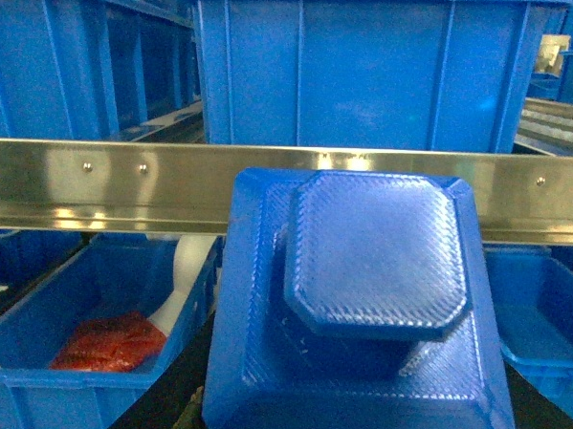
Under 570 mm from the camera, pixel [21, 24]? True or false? True
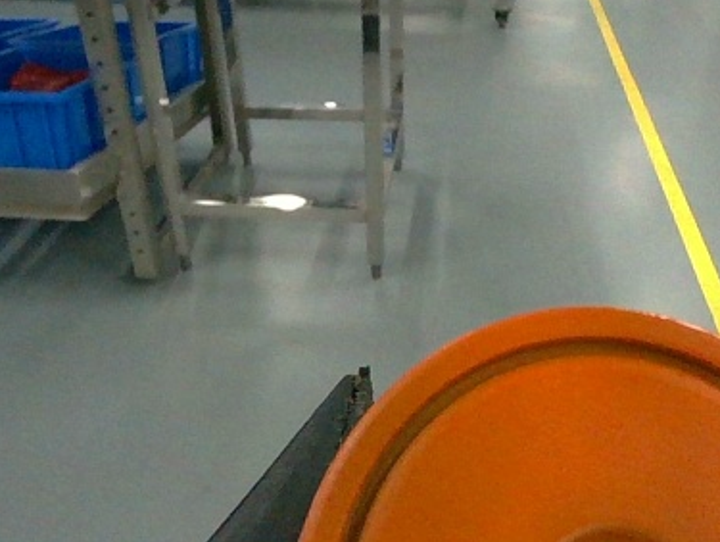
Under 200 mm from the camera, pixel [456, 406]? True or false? True
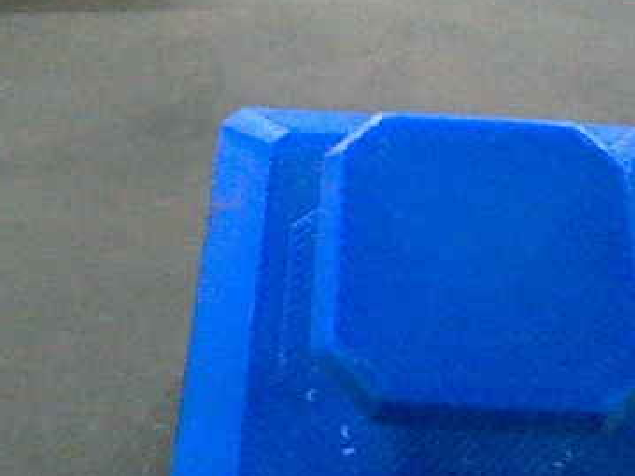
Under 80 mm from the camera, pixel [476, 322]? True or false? True
